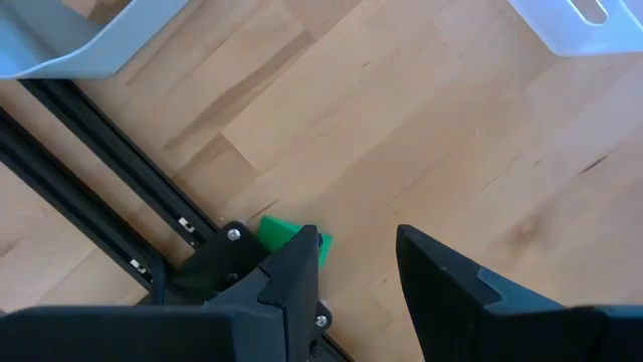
### What left/right and up/down correction puts the white bin seen at <56, 45> dead ahead of the jaws?
[a] right: 21.2 cm / up: 7.1 cm [b] right: 21.2 cm / down: 7.1 cm [c] left: 21.2 cm / down: 7.1 cm [d] left: 21.2 cm / up: 7.1 cm
d

### What forward distance along the gripper's axis separates the fingertips from the white bin seen at <56, 45>?
[a] 10.1 cm [b] 45.1 cm [c] 27.4 cm [d] 16.6 cm
d

### how much further forward from the fingertips to the green wedge block
[a] 29.5 cm [b] 14.9 cm
b

### Relative to my gripper, is the green wedge block on the left or the right?
[a] right [b] left
b

